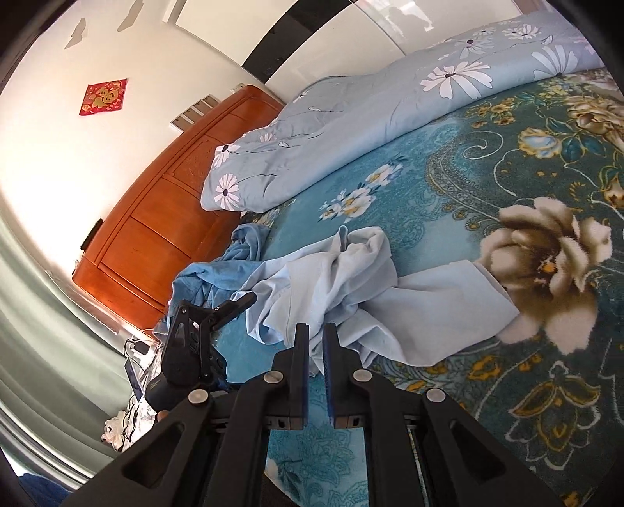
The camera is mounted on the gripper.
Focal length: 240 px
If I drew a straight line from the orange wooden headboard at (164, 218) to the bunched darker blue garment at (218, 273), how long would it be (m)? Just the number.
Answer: 0.615
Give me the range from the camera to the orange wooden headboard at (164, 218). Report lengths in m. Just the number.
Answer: 0.973
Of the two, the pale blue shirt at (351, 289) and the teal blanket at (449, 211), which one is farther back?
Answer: teal blanket
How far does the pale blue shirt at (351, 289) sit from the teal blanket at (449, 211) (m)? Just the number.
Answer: 0.170
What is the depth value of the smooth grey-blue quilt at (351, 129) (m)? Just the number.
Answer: 0.607
